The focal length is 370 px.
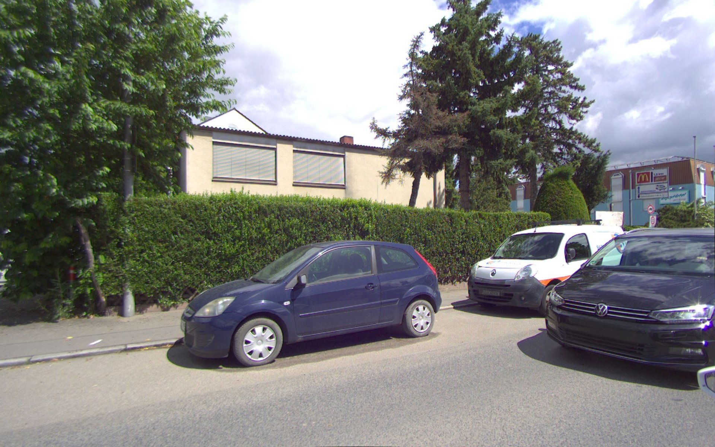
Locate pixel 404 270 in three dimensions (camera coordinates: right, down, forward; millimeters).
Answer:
(692, 652, 5649)

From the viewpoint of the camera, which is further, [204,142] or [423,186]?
[423,186]

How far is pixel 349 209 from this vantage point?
893 cm

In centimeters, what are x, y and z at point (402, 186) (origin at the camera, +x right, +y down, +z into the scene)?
(250, -224, 2167)

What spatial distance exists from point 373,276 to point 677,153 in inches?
2411

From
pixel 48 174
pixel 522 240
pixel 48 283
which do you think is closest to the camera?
pixel 48 174

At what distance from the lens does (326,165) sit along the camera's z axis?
19.3 m

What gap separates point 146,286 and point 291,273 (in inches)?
150

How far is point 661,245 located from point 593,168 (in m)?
14.0

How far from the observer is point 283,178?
18.0 m

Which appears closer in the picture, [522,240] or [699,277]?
[699,277]

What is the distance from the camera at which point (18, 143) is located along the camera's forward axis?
6.52 m

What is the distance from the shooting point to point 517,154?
14.6 meters

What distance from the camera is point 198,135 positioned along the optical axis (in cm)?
1603

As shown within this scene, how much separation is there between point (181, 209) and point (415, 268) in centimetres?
463

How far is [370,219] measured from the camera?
9.25 m

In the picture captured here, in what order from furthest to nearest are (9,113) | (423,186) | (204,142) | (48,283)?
(423,186)
(204,142)
(48,283)
(9,113)

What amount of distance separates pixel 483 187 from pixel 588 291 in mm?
38778

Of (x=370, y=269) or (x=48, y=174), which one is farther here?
(x=48, y=174)

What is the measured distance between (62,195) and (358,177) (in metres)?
15.3

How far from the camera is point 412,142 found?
1173cm

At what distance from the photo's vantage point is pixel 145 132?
8747mm

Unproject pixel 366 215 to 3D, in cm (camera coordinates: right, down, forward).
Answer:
(15, -26, 922)
